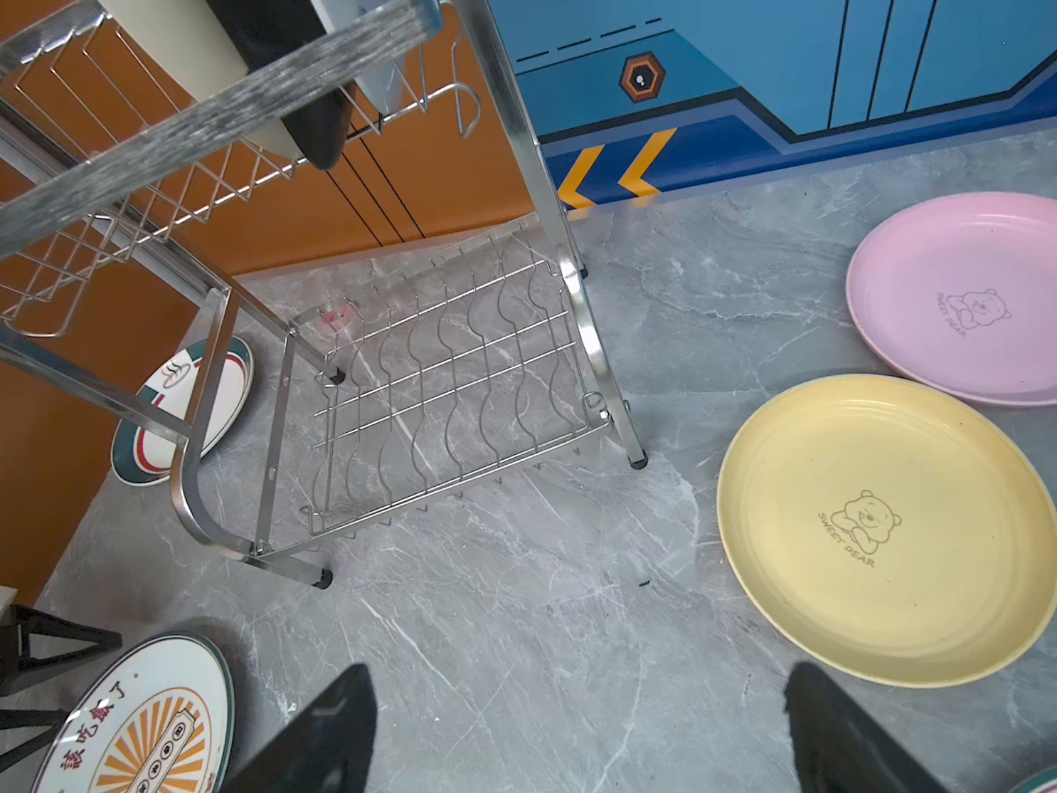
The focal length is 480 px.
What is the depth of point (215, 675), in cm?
43.0
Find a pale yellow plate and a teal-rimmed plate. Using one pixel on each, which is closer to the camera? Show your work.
Pale yellow plate: pixel (892, 526), depth ≈ 33.1 cm
Teal-rimmed plate: pixel (143, 452), depth ≈ 59.5 cm
Comparison: 33.1 < 59.5
Closer: pale yellow plate
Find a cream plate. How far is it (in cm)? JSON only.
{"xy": [134, 767], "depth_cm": 41.3}
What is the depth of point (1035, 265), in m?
0.387
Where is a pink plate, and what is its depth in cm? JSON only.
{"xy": [1011, 300], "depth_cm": 38.1}
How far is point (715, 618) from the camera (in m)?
0.341
